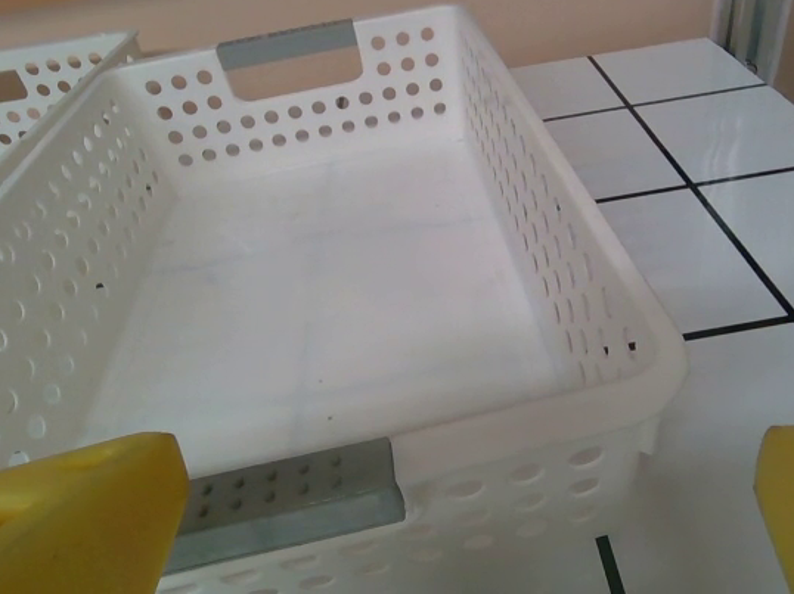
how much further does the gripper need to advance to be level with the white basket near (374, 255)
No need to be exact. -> 19 centimeters
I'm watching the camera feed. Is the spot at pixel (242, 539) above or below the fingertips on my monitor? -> below
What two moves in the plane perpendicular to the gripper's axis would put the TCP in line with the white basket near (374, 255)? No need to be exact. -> 4 centimeters to the left and 6 centimeters down
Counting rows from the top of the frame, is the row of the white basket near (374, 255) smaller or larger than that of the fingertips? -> smaller
